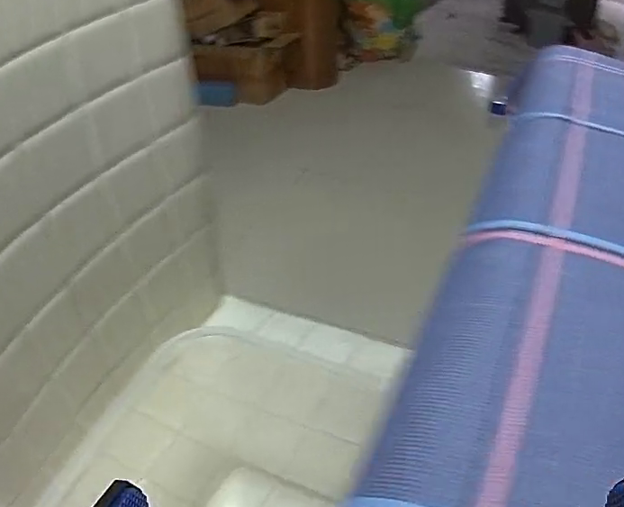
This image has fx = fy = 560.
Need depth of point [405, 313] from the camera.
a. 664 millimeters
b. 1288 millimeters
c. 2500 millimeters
b.
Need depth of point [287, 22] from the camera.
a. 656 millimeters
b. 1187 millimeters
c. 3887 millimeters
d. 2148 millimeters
d.
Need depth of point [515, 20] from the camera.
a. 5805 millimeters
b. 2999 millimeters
b.
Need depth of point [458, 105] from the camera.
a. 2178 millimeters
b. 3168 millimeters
a.
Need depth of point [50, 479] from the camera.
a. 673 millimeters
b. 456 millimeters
b.
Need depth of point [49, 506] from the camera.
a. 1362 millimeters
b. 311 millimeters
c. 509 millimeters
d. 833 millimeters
b.
